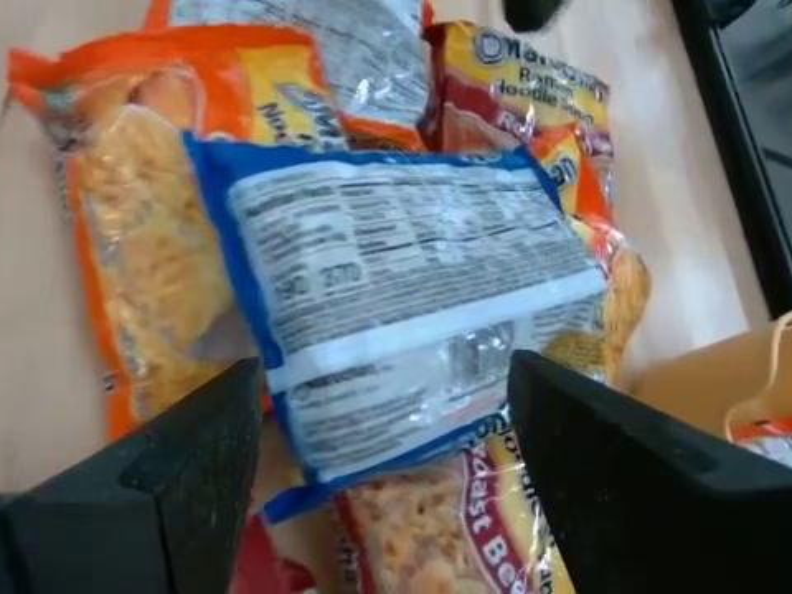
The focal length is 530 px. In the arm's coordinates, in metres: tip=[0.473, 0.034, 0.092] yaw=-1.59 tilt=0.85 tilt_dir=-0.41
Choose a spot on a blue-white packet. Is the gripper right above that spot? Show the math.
Blue-white packet: at (413, 282)
Spot straight below the gripper: (313, 421)
Offset right in the image ≈ 0.028 m
Offset up in the image ≈ 0.043 m
Image right, in the arm's axes = (cos(yaw), sin(yaw)) = (cos(-1.59), sin(-1.59)) = (-0.019, -1.000)
Image up, in the arm's axes = (-sin(yaw), cos(yaw)) = (1.000, -0.019)
Move = offset right · image right + offset up · image up = 0.028 · (-0.019, -1.000) + 0.043 · (1.000, -0.019) = (0.042, -0.029) m
Goal = tip + move = (0.473, 0.034) + (0.042, -0.029) = (0.515, 0.005) m
Length of the move = √(0.042² + (-0.029)²) = 0.051 m
Lined up (within 0.02 m)? 0.051 ≥ 0.02, so no
